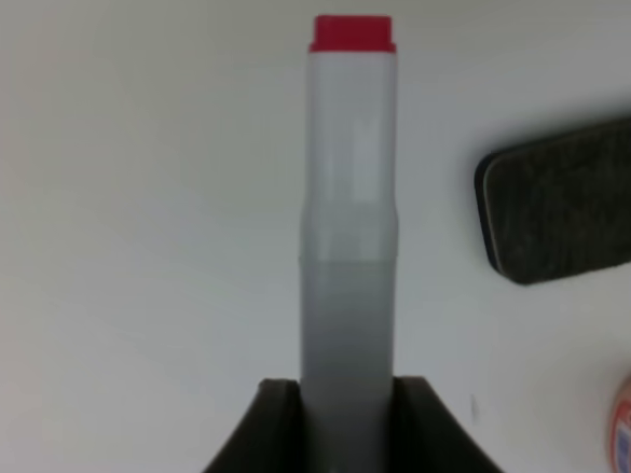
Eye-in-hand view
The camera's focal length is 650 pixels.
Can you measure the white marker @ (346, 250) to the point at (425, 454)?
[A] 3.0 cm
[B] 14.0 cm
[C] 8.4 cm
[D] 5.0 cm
A
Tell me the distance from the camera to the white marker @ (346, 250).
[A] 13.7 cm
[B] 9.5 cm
B
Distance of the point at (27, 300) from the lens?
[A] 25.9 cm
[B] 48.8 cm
A
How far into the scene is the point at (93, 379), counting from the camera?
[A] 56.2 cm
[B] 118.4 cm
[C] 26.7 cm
C
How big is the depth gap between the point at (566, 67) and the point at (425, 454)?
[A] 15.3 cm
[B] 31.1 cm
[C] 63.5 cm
A
